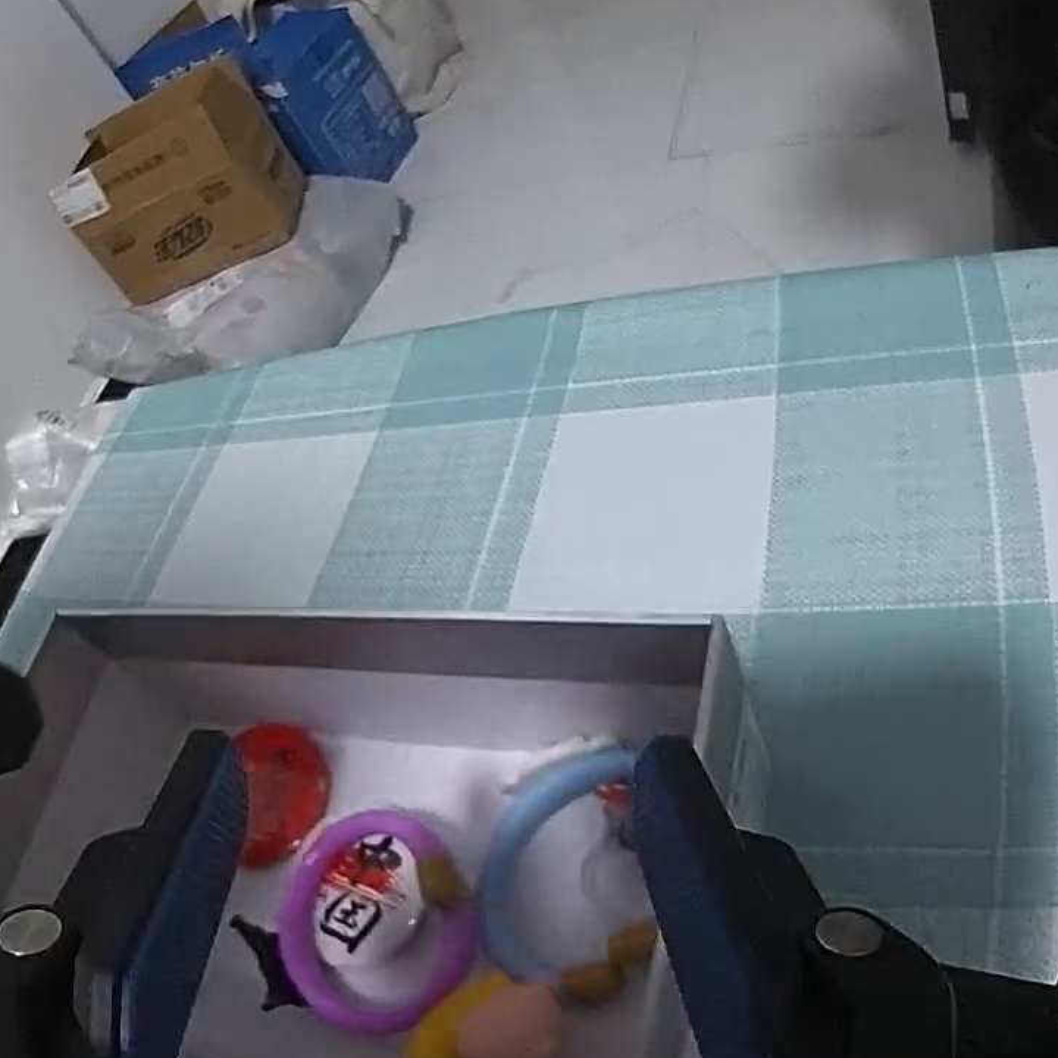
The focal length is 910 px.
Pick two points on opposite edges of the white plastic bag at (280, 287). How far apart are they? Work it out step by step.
Physical size: about 44.1 cm
Endpoints: (132, 383), (404, 209)
Apparent size = sqrt((404 - 132)^2 + (383 - 209)^2) = 323 px
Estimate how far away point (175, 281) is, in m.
1.139
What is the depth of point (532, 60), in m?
1.466
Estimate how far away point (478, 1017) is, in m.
0.160
